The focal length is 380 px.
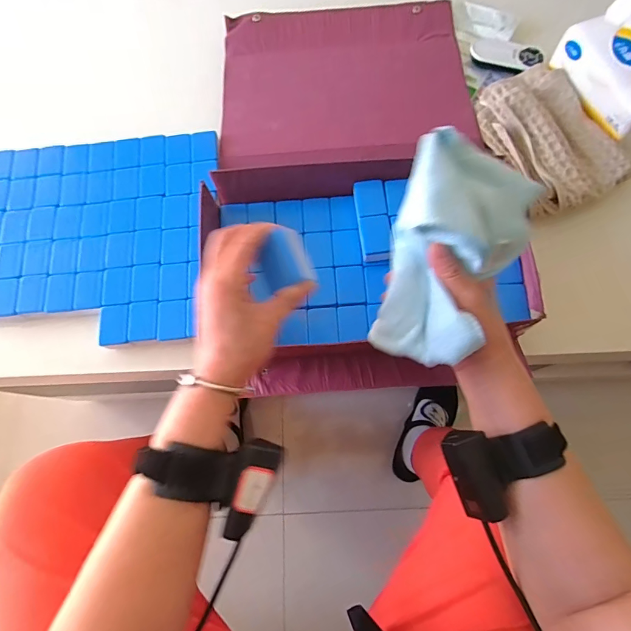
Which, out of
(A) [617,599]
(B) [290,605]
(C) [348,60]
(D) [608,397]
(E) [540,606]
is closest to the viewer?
(A) [617,599]

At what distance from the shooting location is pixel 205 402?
0.929 feet

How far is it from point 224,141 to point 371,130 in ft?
0.704

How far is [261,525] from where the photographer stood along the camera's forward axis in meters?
0.765

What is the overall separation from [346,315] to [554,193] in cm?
32.0

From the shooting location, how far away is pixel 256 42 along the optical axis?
628 mm

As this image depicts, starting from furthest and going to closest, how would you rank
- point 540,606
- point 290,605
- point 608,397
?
point 608,397 > point 290,605 > point 540,606

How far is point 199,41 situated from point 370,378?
628mm

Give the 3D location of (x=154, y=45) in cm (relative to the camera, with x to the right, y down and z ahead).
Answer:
(-27.8, -46.7, 68.8)

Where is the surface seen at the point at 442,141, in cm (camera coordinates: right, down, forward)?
(9.8, -13.3, 29.5)

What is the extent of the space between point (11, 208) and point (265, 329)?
47.5 centimetres

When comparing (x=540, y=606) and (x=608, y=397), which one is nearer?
(x=540, y=606)

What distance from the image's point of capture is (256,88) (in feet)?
1.945

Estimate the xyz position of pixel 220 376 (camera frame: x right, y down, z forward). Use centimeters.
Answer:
(-7.0, 4.6, 28.4)

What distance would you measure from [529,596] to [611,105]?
2.009ft

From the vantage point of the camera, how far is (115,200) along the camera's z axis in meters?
0.535

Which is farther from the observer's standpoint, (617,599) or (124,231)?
(124,231)

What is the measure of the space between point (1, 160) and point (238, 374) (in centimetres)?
54.7

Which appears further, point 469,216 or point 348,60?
point 348,60

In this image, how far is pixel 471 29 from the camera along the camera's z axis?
2.046ft

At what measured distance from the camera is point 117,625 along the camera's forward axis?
0.750ft

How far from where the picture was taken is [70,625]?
0.222 m

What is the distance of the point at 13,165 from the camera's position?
1.844 ft
